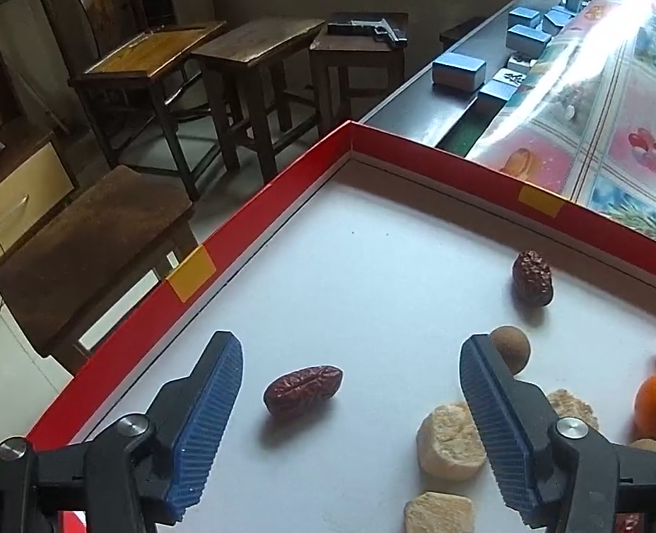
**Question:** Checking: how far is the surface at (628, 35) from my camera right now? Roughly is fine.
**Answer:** About 0.32 meters from the camera.

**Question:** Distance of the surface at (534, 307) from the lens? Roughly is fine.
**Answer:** It's 0.20 meters away.

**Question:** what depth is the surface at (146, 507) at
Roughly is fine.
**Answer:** The depth is 0.06 meters.

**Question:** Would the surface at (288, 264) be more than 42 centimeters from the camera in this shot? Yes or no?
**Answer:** No

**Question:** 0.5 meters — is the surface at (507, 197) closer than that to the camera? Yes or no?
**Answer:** Yes

